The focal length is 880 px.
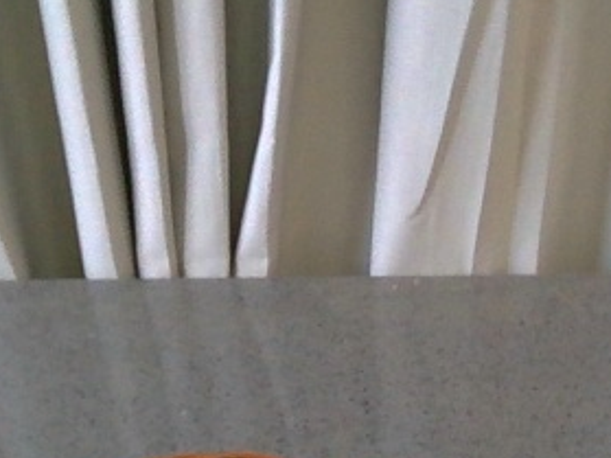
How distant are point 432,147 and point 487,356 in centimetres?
14.3

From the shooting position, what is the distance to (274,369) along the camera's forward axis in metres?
0.54

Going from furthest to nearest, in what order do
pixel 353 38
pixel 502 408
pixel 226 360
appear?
pixel 353 38 → pixel 226 360 → pixel 502 408

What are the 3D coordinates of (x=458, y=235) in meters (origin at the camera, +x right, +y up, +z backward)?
(0.109, -0.006, -0.623)

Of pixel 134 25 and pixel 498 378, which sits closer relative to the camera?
pixel 498 378

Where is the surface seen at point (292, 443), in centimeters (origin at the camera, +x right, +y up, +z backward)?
(-0.7, -11.9, -47.3)

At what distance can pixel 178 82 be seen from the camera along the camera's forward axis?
1.947 feet

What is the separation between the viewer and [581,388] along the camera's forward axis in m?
0.51

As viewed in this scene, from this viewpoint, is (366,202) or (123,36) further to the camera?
(366,202)

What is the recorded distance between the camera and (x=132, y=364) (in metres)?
0.55

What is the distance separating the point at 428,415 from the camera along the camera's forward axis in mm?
492

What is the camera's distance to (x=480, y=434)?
47.4 centimetres

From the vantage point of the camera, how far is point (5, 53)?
2.050 ft

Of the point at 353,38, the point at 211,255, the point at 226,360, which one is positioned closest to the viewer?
the point at 226,360

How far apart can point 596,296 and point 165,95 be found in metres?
0.33

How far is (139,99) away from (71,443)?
234mm

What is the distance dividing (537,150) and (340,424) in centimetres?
24.0

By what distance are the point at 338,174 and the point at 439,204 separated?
0.259 feet

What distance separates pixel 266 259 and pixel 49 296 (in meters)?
0.16

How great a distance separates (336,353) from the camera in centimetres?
55.4

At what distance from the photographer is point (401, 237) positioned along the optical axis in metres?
0.63

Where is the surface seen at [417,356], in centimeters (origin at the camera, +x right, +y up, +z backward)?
(7.1, -8.1, -54.8)

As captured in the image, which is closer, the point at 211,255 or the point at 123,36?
the point at 123,36
